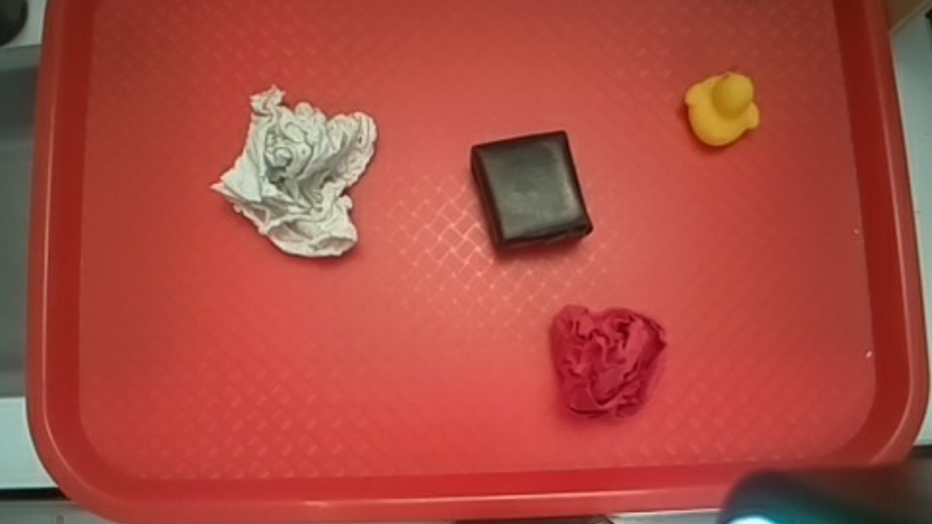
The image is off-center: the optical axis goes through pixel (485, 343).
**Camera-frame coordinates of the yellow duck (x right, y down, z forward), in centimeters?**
10.5, -10.3, 27.5

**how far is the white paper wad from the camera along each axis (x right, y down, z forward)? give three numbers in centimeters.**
-7.9, -7.2, 26.4

